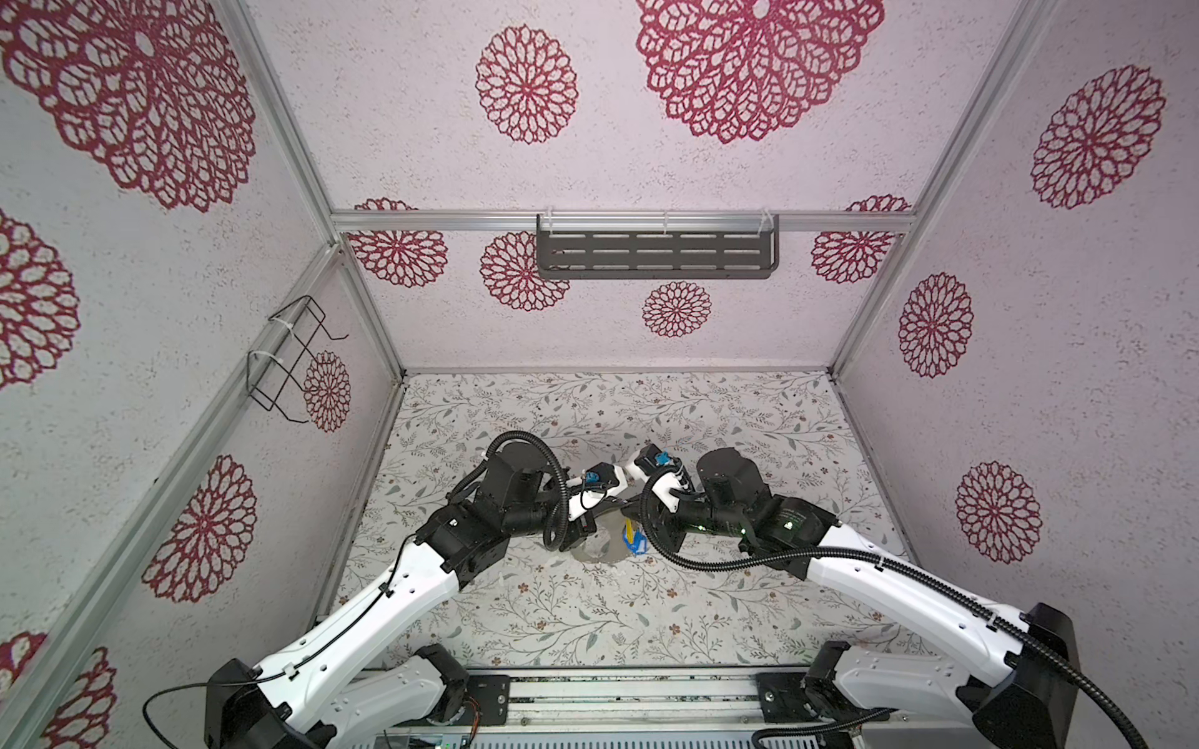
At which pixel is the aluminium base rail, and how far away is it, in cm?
(646, 701), 76.9 cm
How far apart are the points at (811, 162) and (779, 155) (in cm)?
6.5
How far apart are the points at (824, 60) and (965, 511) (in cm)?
82.5
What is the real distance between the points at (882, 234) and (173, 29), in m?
1.236
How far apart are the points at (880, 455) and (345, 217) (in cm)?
130.1
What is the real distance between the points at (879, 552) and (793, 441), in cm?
63.5
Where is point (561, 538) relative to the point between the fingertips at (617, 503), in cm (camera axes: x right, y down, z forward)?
-8.1, 3.7, -5.8
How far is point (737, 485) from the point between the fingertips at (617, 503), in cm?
21.2
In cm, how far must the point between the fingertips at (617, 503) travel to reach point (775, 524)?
23.9
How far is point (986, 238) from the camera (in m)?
0.805
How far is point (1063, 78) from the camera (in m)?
0.674
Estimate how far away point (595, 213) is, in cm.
94.3
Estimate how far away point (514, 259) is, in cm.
103.8
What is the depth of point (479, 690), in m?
0.764
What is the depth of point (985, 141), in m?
0.809
